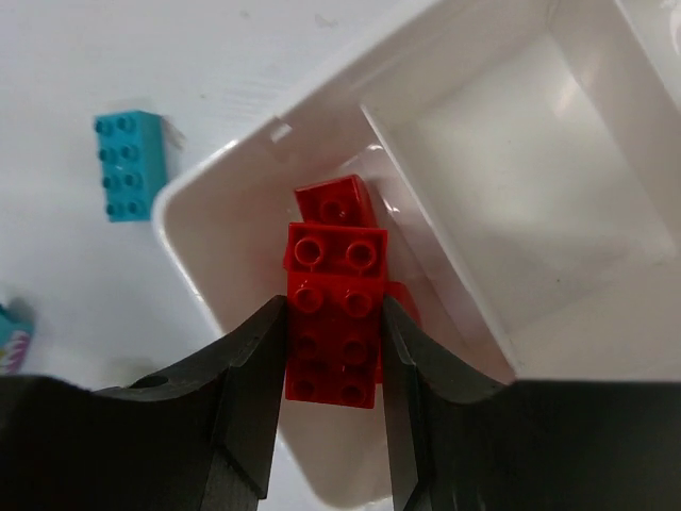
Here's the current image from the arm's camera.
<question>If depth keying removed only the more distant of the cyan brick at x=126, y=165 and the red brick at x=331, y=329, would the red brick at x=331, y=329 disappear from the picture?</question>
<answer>No.</answer>
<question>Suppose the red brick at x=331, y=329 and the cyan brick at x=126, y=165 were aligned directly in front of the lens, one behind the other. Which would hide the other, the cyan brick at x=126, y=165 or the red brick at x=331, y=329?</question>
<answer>The red brick.</answer>
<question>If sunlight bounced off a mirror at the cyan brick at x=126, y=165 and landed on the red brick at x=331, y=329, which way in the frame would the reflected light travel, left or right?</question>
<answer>Right.</answer>
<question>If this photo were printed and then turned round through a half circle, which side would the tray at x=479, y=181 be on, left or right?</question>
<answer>Left.</answer>
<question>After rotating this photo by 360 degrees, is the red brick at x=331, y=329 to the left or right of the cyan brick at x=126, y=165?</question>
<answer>Right.</answer>
